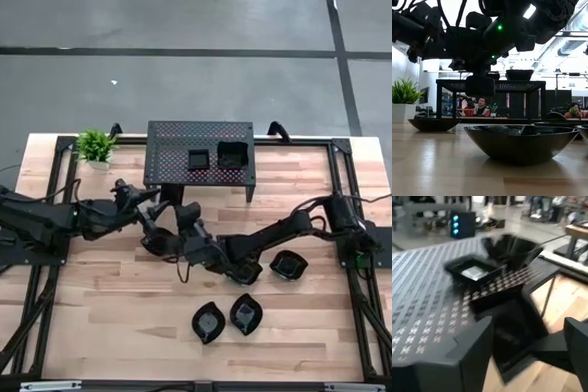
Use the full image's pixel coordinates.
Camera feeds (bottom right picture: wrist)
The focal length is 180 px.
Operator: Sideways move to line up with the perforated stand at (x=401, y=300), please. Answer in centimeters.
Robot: 14.0cm left.
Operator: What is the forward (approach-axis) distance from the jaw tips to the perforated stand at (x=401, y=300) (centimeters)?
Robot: Around 8.7cm.
